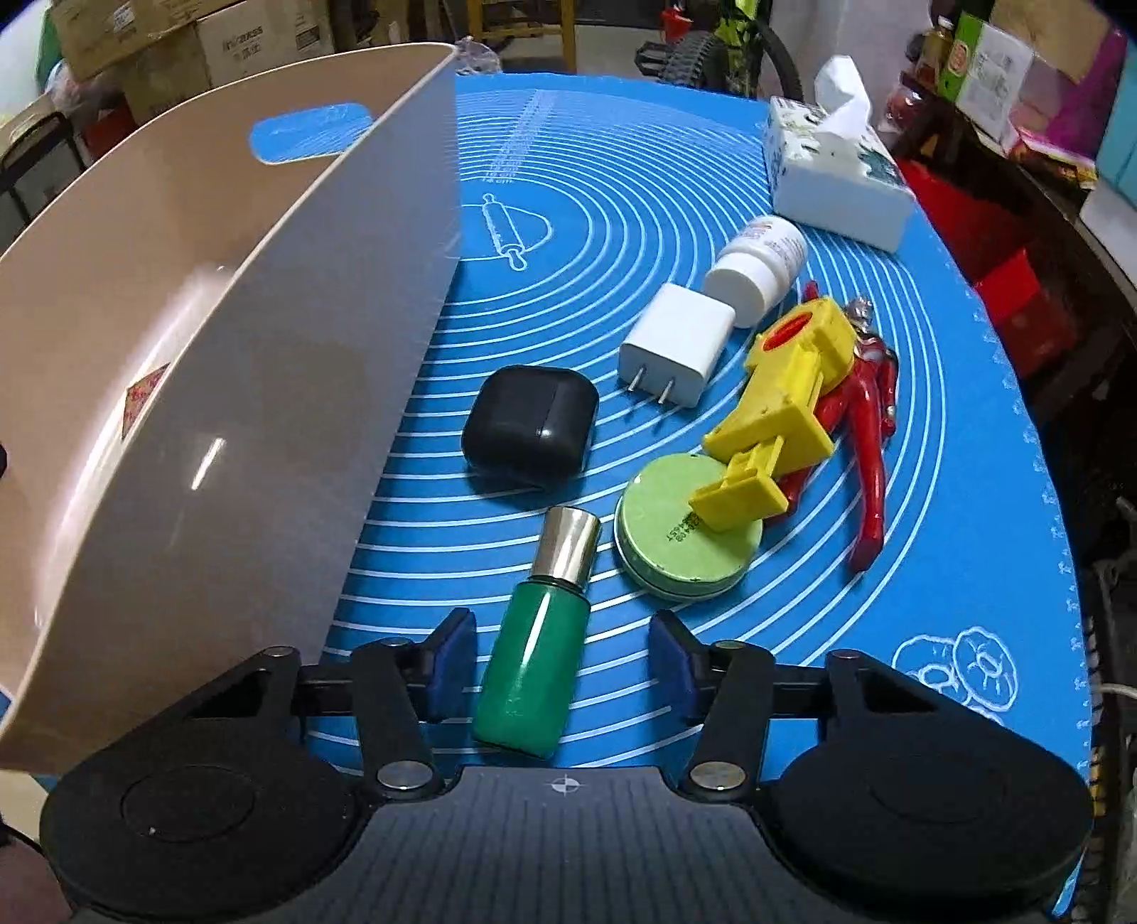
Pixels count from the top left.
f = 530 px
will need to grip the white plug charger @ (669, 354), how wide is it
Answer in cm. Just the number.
3.5

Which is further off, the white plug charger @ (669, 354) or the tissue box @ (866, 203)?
tissue box

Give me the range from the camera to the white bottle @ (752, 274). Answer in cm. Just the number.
20.7

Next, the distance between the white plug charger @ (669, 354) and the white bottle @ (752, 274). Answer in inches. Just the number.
2.4

